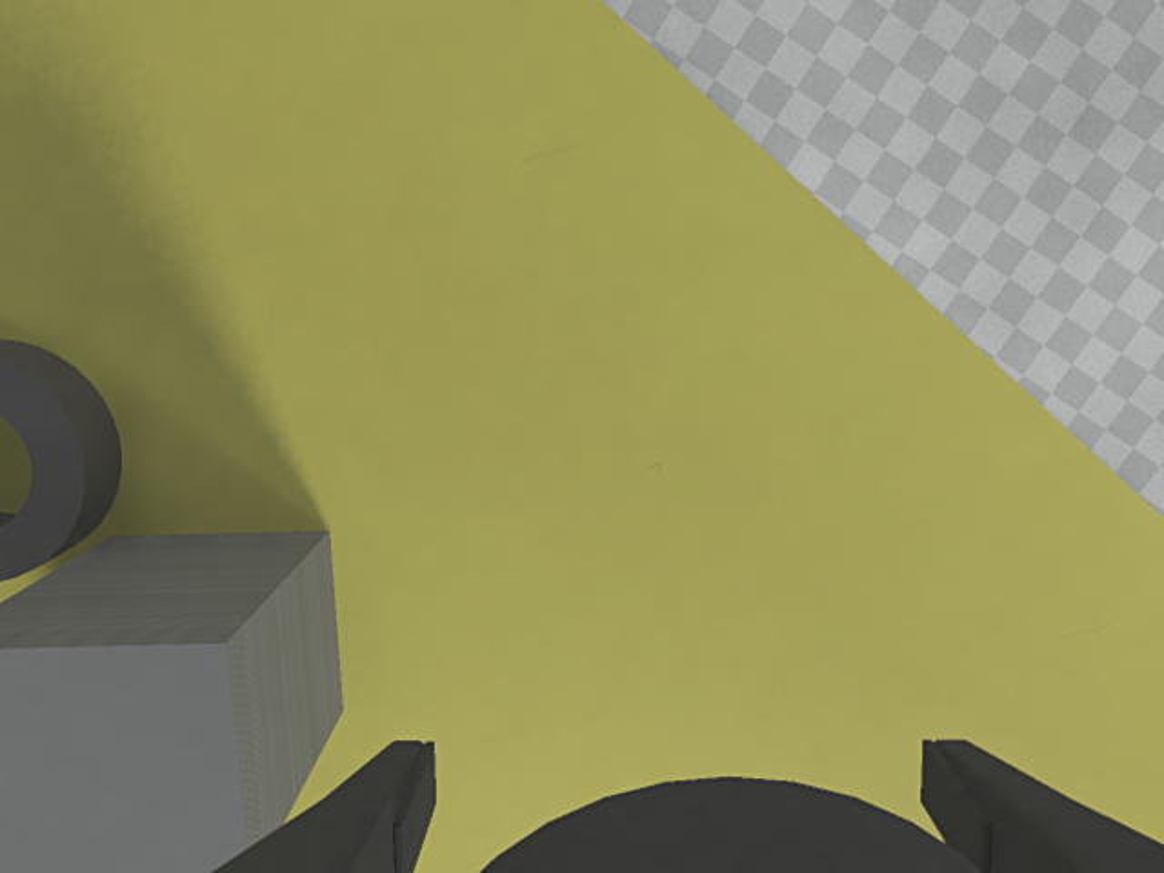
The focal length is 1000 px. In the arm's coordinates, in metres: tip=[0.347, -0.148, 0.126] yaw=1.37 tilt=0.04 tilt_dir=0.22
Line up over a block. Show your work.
Block: at (164, 701)
Going straight down, the gripper lands at: (639, 554)
Gap right in the image ≈ -0.091 m
Gap up in the image ≈ -0.003 m
Image right, in the arm's axes = (cos(yaw), sin(yaw)) = (cos(1.37), sin(1.37)) = (0.199, 0.980)
Image up, in the arm's axes = (-sin(yaw), cos(yaw)) = (-0.980, 0.199)
Move = gap right · image right + gap up · image up = -0.091 · (0.199, 0.980) + (-0.003) · (-0.980, 0.199) = (-0.015, -0.090) m
Goal = tip + move = (0.347, -0.148) + (-0.015, -0.090) = (0.332, -0.238) m
Distance to move = √((-0.015)² + (-0.090)²) = 0.091 m
Lined up before the move (within 0.02 m)? 0.091 ≥ 0.02, so no
